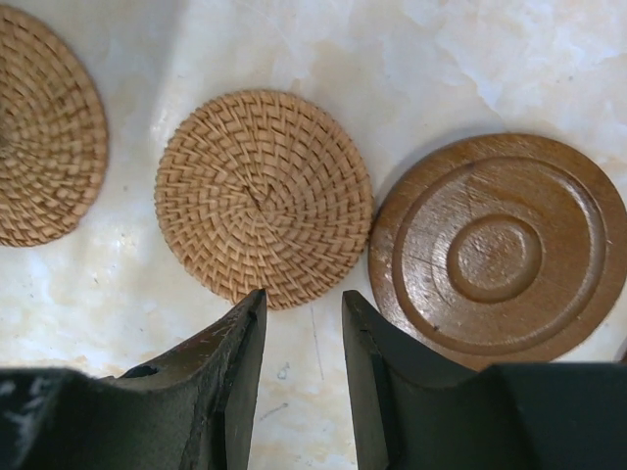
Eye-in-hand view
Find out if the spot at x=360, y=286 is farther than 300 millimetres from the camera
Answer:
nope
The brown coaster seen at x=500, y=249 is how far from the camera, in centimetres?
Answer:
I'd estimate 16.7 centimetres.
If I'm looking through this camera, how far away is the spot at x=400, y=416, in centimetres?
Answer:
The depth is 5.8 centimetres.
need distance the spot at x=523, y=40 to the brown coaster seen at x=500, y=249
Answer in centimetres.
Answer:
It's about 8.5 centimetres.
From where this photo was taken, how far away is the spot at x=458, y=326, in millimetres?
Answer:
176 millimetres, roughly.
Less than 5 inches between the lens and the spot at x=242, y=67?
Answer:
nope
